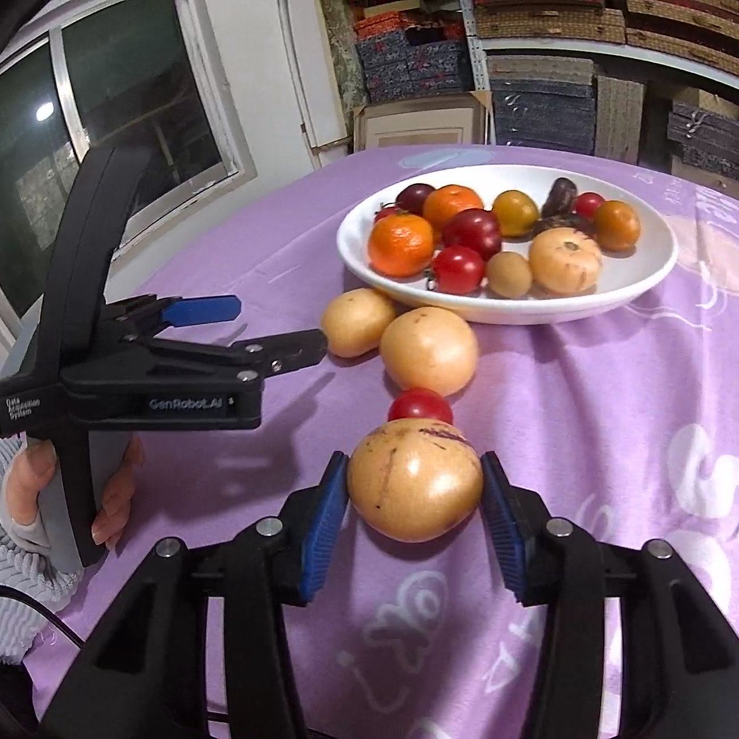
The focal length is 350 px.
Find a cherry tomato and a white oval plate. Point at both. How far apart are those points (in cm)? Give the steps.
Cherry tomato: at (457, 268), depth ≈ 19.1 cm
White oval plate: at (634, 270), depth ≈ 19.7 cm
Offset across the image ≈ 12.7 cm
Depth offset = 19.7 - 19.1 = 0.6 cm
Total distance = √(offset across the image² + depth offset²) = √(12.7² + 0.6²) = 12.7 cm
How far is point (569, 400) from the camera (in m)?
0.157
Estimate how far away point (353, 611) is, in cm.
11.0
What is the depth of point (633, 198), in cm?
23.2
